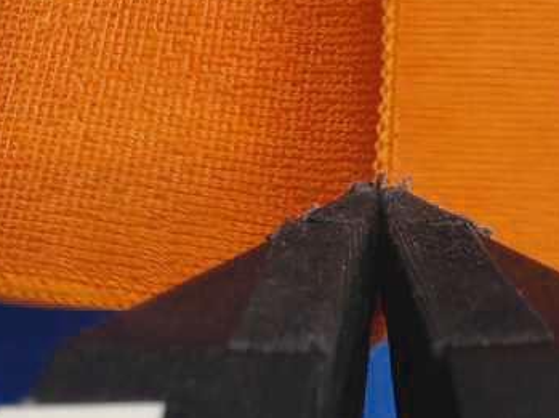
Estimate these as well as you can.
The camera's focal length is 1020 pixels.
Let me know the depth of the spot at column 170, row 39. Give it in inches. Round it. 8 in
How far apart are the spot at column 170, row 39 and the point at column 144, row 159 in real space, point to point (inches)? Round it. 1 in
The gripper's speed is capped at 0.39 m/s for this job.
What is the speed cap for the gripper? The gripper's speed is capped at 0.39 m/s.
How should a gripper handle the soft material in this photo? Pinch it gently by an edge and lift slowly so the weave doesn't snag or bunch up.
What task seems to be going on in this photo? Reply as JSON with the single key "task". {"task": "handling or folding a piece of fabric with a gripper"}
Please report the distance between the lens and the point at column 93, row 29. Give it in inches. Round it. 8 in
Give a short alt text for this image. Dark gripper jaws against orange woven cloth
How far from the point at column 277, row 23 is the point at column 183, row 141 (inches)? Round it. 1 in
